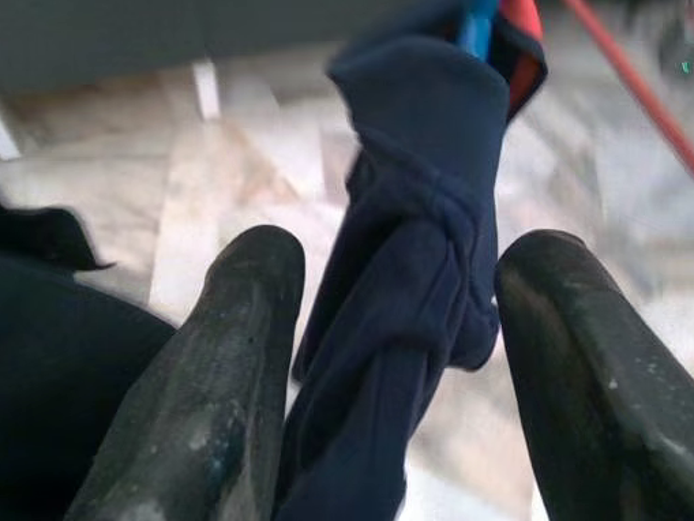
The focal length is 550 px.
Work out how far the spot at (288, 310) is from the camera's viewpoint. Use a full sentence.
Looking through the camera, the spot at (288, 310) is about 8.3 cm away.
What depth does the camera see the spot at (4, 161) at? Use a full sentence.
The camera is separated from the spot at (4, 161) by 102.8 cm.
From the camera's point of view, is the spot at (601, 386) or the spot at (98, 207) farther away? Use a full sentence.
Between the spot at (98, 207) and the spot at (601, 386), the greater distance from the camera belongs to the spot at (98, 207).
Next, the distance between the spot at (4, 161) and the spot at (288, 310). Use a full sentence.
distance from the spot at (4, 161) to the spot at (288, 310) is roughly 115.8 cm
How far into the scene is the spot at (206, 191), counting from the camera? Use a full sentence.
The spot at (206, 191) sits 102.9 cm from the camera.
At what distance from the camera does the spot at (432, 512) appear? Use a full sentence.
From the look of it, the spot at (432, 512) is 75.3 cm from the camera.
